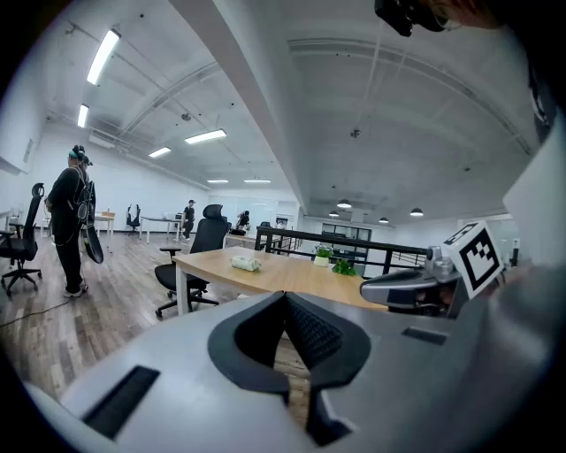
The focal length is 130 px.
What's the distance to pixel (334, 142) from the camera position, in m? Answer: About 3.097 meters.
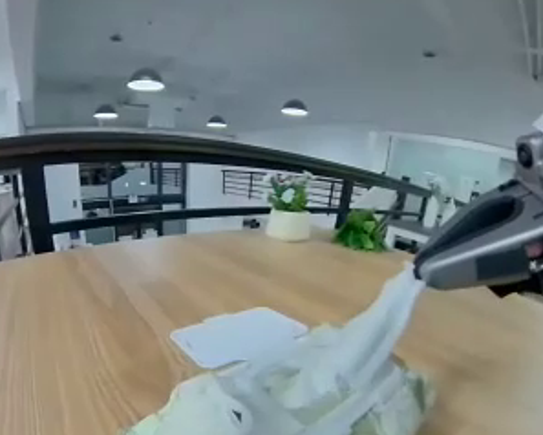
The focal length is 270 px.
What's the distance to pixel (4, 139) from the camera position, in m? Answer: About 0.503 meters.
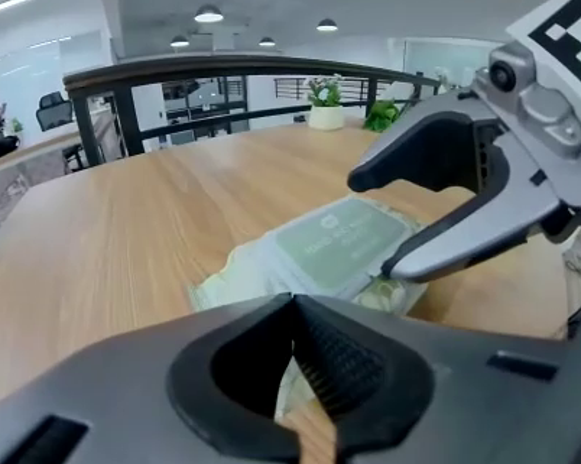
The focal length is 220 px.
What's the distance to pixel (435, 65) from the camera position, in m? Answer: About 3.454 meters.
